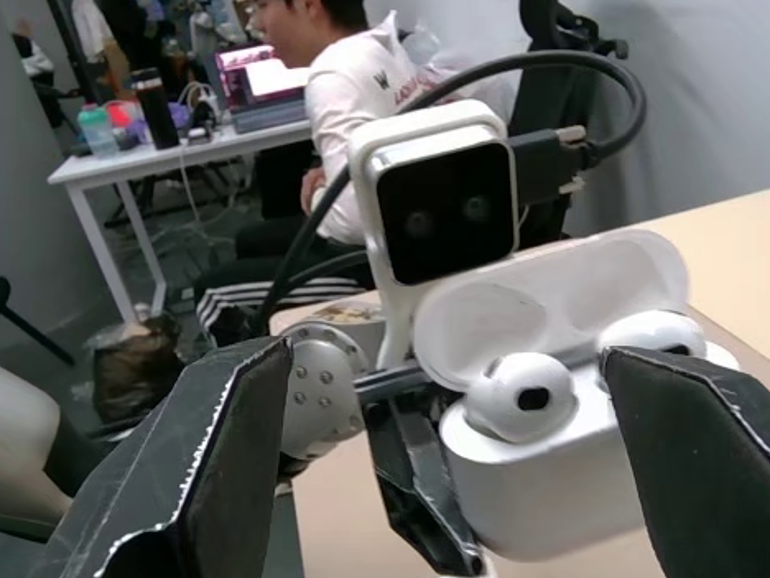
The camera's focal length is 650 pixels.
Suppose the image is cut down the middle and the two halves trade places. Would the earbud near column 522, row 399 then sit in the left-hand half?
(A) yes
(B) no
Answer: (A)
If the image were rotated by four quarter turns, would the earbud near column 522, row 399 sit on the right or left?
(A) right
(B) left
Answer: (A)
